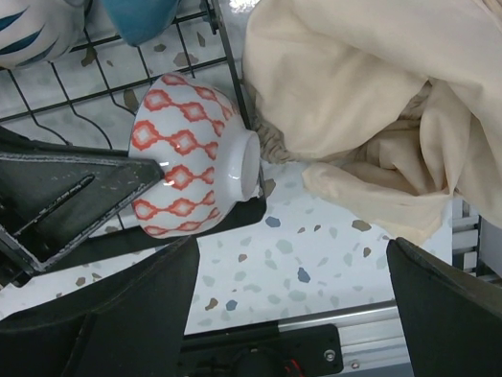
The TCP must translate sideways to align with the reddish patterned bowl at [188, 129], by 6.2 cm left.
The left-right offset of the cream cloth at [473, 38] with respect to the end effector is 10.4 cm right.
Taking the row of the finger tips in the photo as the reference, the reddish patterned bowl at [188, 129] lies above it.
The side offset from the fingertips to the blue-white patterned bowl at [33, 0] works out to 15.3 cm left.
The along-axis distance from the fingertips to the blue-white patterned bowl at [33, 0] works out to 14.7 cm.
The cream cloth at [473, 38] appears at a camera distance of 21.5 cm.
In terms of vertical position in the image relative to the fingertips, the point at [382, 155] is further up.
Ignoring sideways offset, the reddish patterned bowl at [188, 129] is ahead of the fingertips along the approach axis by 9.3 cm.
